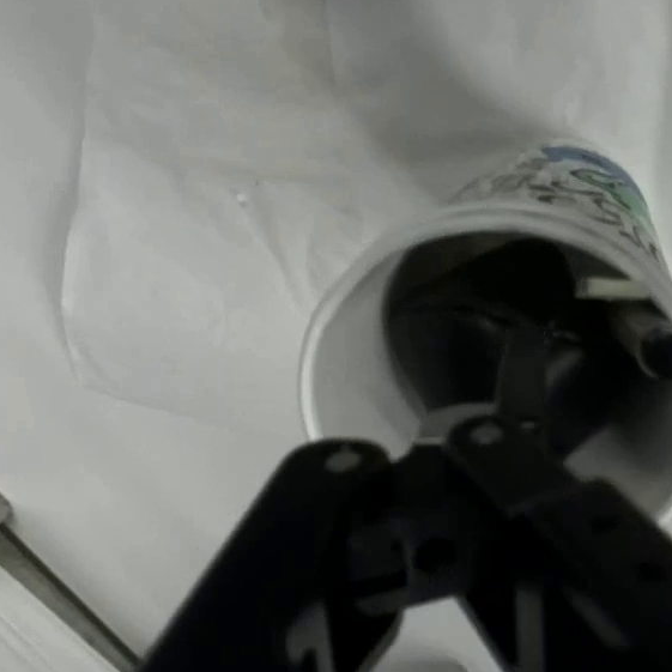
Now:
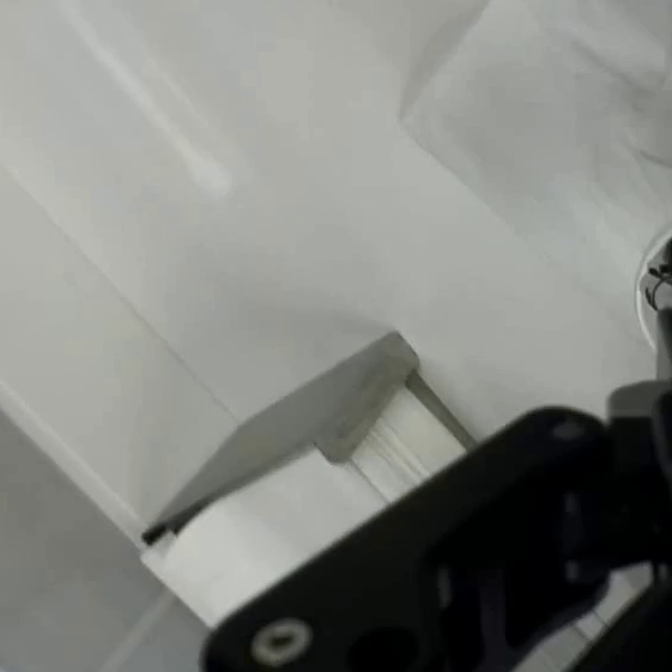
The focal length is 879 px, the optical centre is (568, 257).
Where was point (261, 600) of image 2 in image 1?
on the gripper
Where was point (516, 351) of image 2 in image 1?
[161, 495]
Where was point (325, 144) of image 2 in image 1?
out of view
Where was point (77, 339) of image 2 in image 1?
out of view
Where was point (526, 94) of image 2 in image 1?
[139, 99]
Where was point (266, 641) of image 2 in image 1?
on the gripper
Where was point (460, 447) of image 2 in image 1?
[79, 644]
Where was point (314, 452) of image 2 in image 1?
out of view
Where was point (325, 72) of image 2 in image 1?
out of view
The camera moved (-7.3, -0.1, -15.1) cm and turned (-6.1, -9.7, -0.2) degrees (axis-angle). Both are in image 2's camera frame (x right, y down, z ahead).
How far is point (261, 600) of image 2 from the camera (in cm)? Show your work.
Match in image 1: it moves with the camera, so can't triangulate
Depth by eye ≈ 9.1 cm
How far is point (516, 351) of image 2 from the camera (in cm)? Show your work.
Match in image 1: (161, 495)
Lens distortion: small
Without the rotation = (161, 495) rotated by (6.1, 9.7, 0.2) degrees = (336, 385)
Shift in x = 336 - 516 = -180 px
Pixels from centre = 336 - 568 = -232 px
Depth = (focal length × move right - pixels from centre × move ahead) / shift = (879 × (-7.3) - (-232) × (-15.1)) / (-180) = (-6416.7 - 3503.2) / (-180) = -9919.9 / (-180) = 55.1 cm
